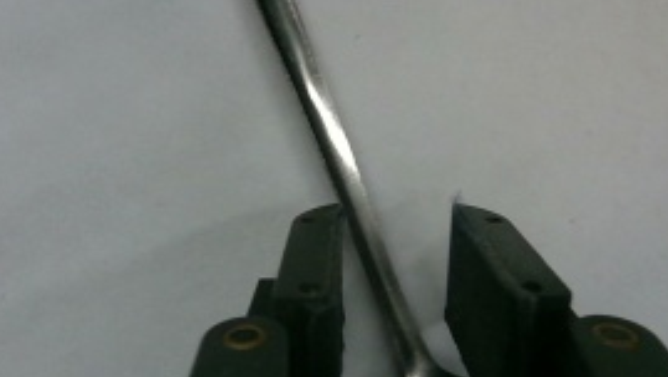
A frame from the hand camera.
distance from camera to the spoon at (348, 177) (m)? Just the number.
0.116

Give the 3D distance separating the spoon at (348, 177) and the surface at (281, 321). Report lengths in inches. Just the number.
2.0

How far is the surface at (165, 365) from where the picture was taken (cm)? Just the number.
10.5

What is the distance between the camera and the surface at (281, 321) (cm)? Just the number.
7.0

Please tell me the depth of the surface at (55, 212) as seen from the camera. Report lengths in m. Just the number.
0.110

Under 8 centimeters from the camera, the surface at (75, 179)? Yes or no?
no

